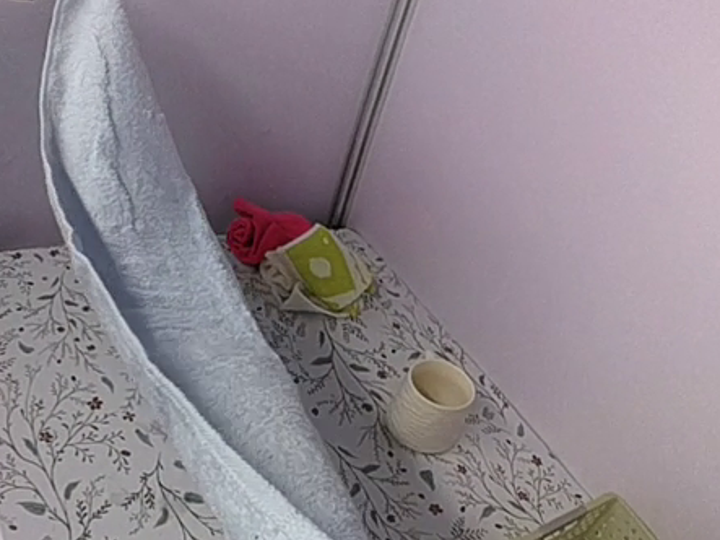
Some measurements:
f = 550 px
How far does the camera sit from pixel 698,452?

That's 55.0 cm.

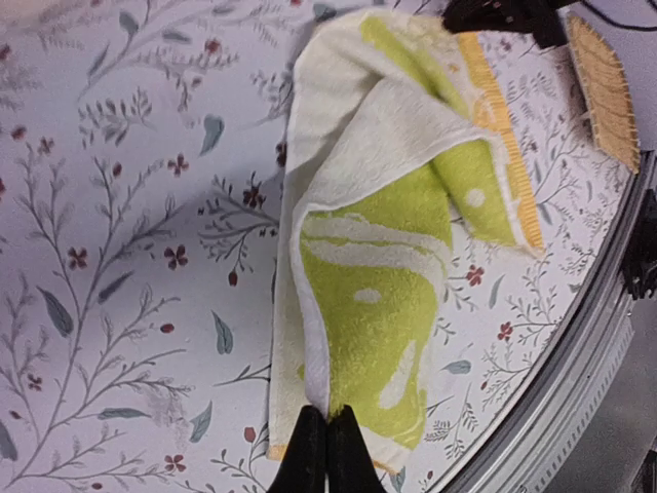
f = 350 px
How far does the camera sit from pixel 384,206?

That's 22.1 cm.

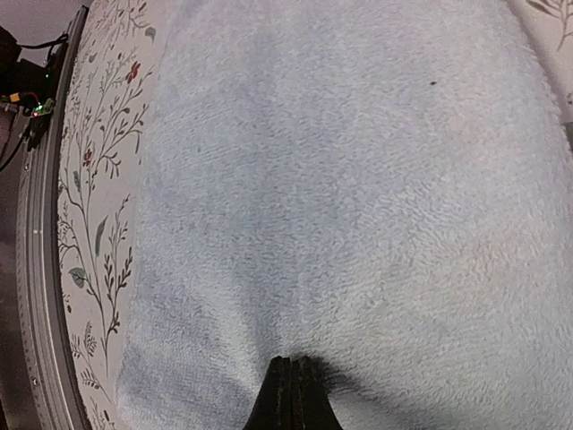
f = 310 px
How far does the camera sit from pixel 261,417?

That's 6.0 cm.

